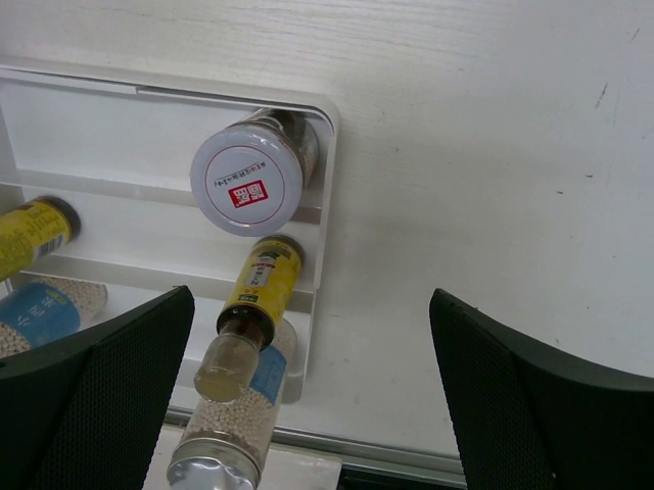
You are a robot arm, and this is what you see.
Q1. Estimate the camera's range to the jar lid at pixel (247, 181).
A1. approximately 21.5 cm

Q2. Should the end effector go left or right so it's aligned with the dropper at pixel (261, 291)?
A2. left

Q3. Hey, is the white bottle at pixel (240, 419) within 34 cm of your fingertips right now?
A3. yep

Q4. lateral offset of the jar lid at pixel (247, 181) from the end effector's fingertips.
A4. left: 3.7 cm

Q5. How far forward must the end effector still travel before its fingertips draw level with the dropper at pixel (261, 291)?
A5. approximately 6.2 cm

